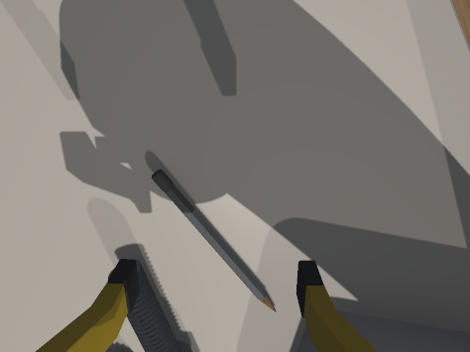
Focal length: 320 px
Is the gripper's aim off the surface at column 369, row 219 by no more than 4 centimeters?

No

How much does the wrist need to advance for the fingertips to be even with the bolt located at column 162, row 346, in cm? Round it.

Approximately 3 centimeters

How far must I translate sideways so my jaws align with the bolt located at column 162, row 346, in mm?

Left: 36 millimeters

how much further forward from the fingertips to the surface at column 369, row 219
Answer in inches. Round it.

Approximately 2 inches

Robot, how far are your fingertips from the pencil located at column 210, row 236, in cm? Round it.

Approximately 4 centimeters

